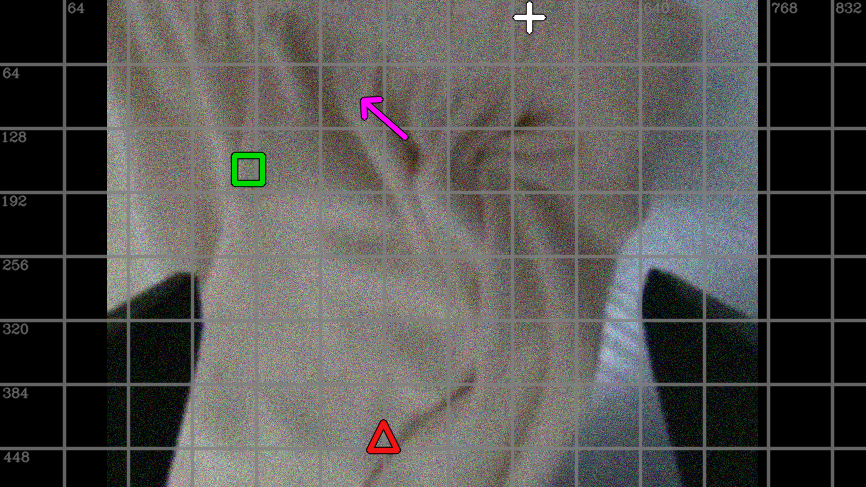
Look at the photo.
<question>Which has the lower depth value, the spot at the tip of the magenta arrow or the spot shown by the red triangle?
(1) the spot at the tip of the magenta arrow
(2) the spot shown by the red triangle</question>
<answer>(1) the spot at the tip of the magenta arrow</answer>
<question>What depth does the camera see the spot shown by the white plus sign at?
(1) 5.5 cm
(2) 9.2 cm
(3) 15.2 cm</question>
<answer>(3) 15.2 cm</answer>
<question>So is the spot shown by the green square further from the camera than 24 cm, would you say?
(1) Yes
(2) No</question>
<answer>(2) No</answer>
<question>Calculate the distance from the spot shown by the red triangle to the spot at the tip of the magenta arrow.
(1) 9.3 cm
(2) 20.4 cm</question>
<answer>(1) 9.3 cm</answer>
